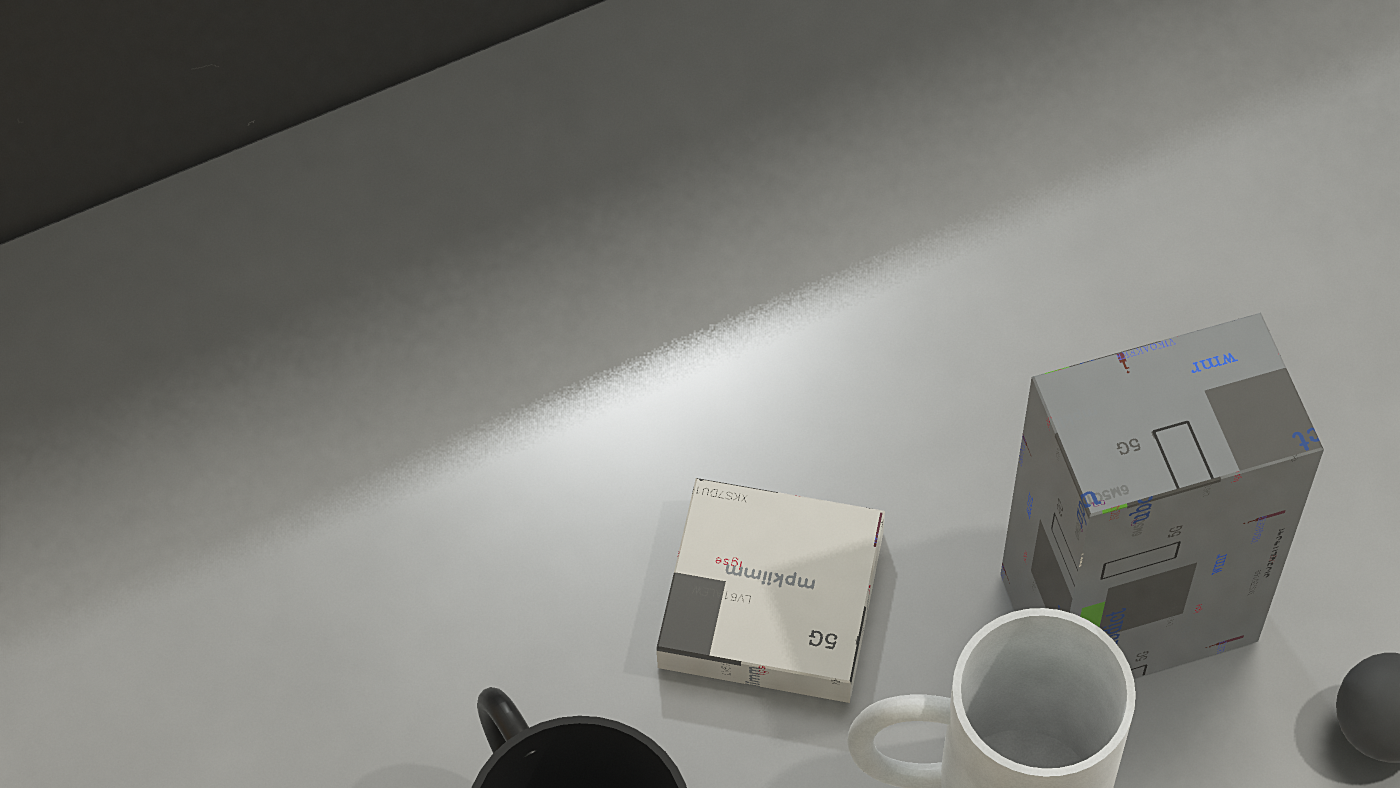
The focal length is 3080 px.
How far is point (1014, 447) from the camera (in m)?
1.290
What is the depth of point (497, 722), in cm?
114.4
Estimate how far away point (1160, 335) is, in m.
1.315
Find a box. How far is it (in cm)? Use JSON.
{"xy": [1162, 492], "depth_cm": 109.1}
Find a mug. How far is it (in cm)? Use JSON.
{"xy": [1018, 708], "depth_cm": 120.5}
